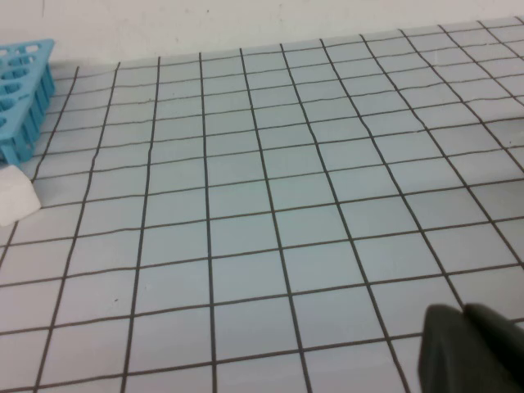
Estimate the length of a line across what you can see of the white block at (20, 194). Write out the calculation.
Physical size ≈ 3.5 cm
Edge pixels: (20, 170), (20, 219)
Size in the image = 219 - 170 = 49 px
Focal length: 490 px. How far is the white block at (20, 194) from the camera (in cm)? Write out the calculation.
Depth = focal length × physical size / size in the image = 490 × 3.5 / 49 = 35.0 cm
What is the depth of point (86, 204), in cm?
37.7
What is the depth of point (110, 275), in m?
0.321
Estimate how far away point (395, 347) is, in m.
0.273
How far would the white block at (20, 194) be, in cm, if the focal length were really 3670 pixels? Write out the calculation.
Depth = focal length × physical size / size in the image = 3670 × 3.5 / 49 = 262.1 cm
